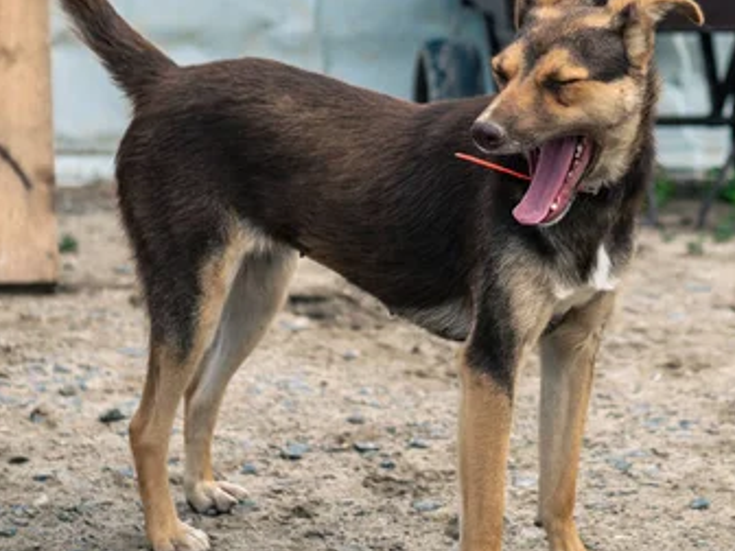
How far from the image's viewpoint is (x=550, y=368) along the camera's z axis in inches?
159

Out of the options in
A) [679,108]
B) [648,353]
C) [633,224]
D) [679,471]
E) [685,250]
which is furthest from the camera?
[679,108]

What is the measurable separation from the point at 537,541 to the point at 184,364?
104cm

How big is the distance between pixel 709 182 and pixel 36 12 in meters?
3.97

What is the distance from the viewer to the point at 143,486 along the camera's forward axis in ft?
13.8

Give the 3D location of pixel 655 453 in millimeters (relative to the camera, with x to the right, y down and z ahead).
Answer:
(862, 535, 4960)

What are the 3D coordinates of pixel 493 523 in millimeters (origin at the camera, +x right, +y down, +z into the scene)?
(283, 558, 3744)

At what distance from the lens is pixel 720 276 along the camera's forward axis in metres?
6.93

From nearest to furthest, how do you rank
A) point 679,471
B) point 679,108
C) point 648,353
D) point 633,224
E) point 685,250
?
1. point 633,224
2. point 679,471
3. point 648,353
4. point 685,250
5. point 679,108

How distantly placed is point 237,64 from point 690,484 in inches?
68.8

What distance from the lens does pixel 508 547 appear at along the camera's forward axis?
4299 millimetres

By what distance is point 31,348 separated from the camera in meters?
5.71

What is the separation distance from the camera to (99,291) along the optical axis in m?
6.39

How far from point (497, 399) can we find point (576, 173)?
1.75ft

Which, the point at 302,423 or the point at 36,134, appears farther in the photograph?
the point at 36,134

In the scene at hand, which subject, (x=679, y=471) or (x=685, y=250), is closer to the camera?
(x=679, y=471)

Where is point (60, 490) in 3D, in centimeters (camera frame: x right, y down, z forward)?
(-84, 59, 462)

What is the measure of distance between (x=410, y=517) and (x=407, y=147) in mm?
1071

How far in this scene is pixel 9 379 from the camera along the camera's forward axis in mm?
5411

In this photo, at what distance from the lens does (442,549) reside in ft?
14.0

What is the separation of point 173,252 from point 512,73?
1.04 m

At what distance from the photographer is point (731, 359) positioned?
5.85 metres

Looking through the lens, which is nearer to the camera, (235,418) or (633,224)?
(633,224)
